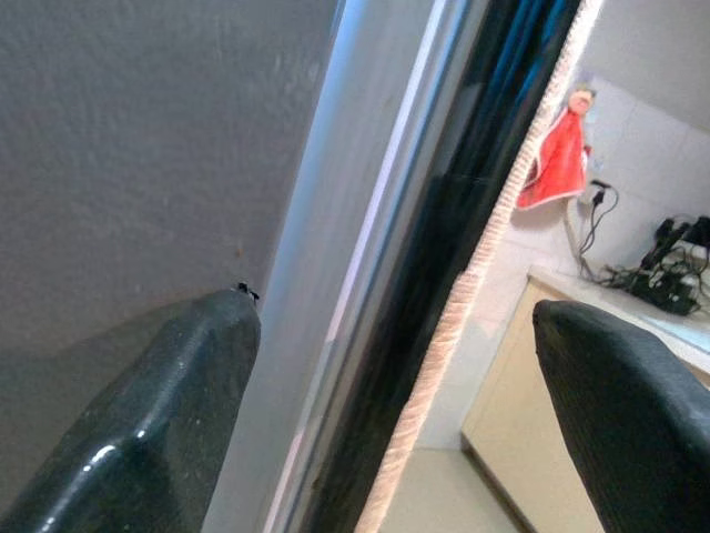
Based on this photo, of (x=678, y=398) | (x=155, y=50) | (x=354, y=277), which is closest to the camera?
(x=678, y=398)

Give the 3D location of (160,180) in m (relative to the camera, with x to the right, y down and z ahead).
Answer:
(-0.040, -0.018, 0.092)

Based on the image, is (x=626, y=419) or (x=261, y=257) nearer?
(x=626, y=419)

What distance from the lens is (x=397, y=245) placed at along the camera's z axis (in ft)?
0.34

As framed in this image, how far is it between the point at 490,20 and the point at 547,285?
125.6 cm

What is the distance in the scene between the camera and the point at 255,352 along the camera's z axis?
9.8cm

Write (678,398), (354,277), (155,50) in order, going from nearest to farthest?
(678,398), (155,50), (354,277)

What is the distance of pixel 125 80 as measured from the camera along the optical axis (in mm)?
83

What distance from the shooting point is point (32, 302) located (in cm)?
9.6

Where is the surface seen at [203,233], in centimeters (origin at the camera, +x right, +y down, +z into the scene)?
(-3.2, -0.7, 9.6)

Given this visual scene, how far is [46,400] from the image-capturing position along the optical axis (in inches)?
3.69

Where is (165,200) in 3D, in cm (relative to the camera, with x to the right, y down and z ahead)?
(-3.9, -1.4, 9.3)

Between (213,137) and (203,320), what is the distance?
3.7 cm

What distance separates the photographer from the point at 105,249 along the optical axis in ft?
0.31

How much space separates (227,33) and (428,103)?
44 millimetres

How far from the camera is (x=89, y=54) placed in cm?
8.0

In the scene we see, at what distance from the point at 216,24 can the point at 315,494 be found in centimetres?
11.8

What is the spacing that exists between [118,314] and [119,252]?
0.01m

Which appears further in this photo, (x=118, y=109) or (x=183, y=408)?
(x=118, y=109)

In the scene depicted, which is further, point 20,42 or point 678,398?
point 20,42

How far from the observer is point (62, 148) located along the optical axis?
0.08 metres

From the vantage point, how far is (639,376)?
0.217 feet
